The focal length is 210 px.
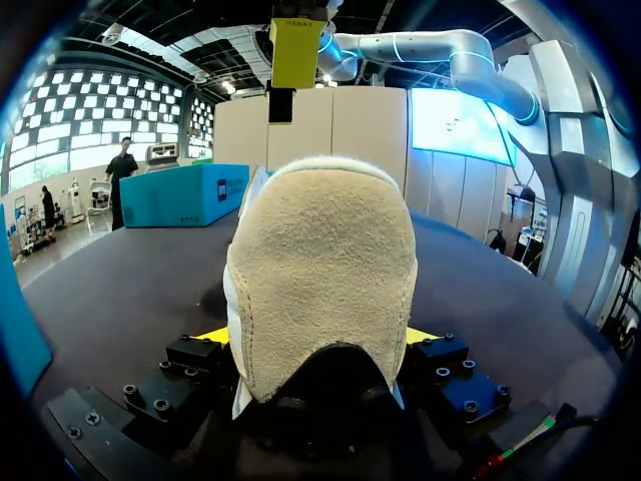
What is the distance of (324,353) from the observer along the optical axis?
6.1 centimetres

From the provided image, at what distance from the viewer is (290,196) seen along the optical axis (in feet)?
0.210

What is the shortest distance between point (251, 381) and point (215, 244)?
12.15 inches

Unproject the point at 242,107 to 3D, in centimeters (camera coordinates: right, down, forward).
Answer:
(-95.5, -173.7, 213.6)

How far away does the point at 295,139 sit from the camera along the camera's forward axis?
2178 mm

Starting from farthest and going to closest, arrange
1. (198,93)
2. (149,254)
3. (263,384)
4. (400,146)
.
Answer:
(198,93), (400,146), (149,254), (263,384)

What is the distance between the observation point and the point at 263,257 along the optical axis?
6.5 cm

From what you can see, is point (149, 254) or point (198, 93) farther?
point (198, 93)

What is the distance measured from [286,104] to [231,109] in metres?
2.799

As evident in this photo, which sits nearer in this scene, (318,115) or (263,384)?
(263,384)

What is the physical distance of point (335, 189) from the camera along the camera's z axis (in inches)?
2.53

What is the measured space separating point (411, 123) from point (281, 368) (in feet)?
7.775

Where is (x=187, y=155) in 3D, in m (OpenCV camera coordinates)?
(-3.967, -2.720, 5.114)

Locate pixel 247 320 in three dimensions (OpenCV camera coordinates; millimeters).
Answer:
(-24, 25, 66)

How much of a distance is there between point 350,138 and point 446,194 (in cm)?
127.8

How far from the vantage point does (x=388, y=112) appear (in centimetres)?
181.9

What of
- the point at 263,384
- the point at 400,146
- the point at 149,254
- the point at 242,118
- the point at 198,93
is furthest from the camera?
the point at 198,93

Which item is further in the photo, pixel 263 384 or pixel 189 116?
pixel 189 116

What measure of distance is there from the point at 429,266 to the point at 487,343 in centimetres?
16.2

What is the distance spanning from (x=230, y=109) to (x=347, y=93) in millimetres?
1478

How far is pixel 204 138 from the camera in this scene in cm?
543.7

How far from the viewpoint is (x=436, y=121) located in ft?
4.898

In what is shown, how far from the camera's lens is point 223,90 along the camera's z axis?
15.878ft
